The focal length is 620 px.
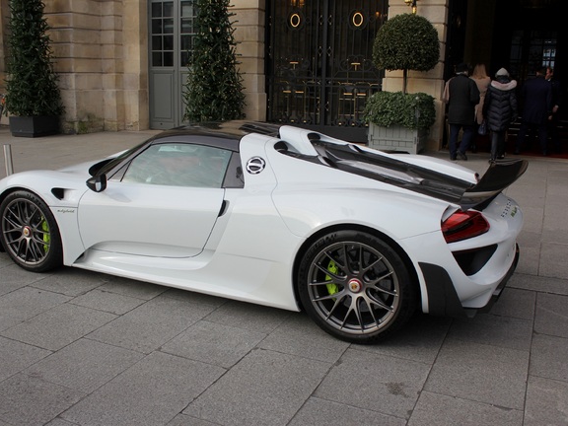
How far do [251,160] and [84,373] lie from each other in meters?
1.81

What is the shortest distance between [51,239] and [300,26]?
10164 mm

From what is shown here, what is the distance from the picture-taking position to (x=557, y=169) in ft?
36.4

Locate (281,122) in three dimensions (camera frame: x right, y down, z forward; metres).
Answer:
(-0.06, -2.09, 14.37)

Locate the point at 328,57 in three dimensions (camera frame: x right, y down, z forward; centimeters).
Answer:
(98, -340, 1361)

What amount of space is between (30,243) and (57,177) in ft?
1.98

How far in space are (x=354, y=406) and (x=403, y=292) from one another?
827mm

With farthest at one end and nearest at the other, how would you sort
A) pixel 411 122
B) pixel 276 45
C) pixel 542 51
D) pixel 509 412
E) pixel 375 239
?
pixel 542 51
pixel 276 45
pixel 411 122
pixel 375 239
pixel 509 412

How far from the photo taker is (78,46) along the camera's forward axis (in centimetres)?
1512

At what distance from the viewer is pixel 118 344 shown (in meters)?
3.95

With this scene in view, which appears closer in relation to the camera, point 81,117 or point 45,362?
point 45,362

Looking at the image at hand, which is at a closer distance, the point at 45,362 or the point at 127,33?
the point at 45,362

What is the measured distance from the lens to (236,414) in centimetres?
318

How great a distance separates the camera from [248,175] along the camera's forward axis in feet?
14.4

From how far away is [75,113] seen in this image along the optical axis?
15178mm

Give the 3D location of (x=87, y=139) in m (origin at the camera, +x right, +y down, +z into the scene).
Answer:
(-4.55, -1.70, 14.29)

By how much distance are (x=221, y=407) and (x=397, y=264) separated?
1.34 m

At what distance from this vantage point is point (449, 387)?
350cm

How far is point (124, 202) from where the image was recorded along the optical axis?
4.71 m

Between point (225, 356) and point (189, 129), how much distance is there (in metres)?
1.91

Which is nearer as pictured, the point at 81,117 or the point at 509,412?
the point at 509,412

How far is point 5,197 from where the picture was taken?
5272 mm

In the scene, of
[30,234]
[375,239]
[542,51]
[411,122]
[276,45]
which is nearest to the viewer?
[375,239]
